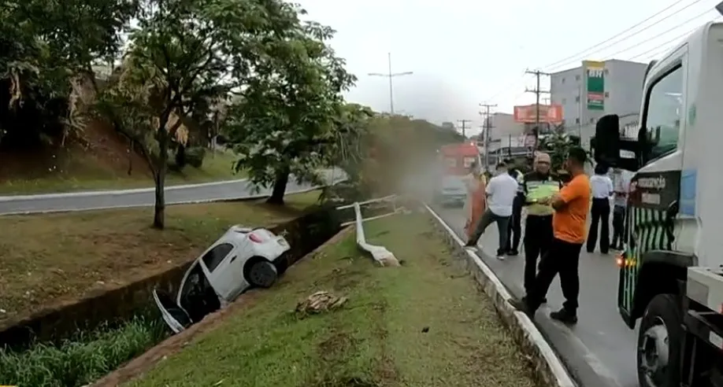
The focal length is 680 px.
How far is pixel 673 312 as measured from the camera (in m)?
3.99

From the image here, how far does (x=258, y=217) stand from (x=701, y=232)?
2032 cm

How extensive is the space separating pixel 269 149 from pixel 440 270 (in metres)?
14.8

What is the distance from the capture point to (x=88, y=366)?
9.39 m

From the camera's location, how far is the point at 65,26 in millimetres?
13469

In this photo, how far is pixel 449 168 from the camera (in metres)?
30.9

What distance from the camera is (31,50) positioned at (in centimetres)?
1542

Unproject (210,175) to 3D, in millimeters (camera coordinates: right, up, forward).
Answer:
(-9378, 1151, 42188)

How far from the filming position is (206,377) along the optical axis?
6562 millimetres

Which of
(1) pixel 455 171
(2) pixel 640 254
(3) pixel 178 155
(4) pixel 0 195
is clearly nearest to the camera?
(2) pixel 640 254

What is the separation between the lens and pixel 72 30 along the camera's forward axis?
44.3ft

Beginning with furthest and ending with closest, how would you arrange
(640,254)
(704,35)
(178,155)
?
1. (178,155)
2. (640,254)
3. (704,35)

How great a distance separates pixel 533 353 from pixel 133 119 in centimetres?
1360

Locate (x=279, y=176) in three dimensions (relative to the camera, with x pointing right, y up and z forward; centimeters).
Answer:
(-313, 64, 2577)

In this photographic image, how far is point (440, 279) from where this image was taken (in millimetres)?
9906

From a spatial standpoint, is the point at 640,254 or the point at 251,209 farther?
the point at 251,209

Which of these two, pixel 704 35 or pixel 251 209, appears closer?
pixel 704 35

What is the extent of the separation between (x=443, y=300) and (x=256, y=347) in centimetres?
237

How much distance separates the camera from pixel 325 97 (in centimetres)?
1692

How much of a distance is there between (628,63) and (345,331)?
185 ft

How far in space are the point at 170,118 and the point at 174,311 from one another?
10.4 m

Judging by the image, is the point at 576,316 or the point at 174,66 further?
the point at 174,66

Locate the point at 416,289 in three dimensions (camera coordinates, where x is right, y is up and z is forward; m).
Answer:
(0.74, -1.29, 9.12)
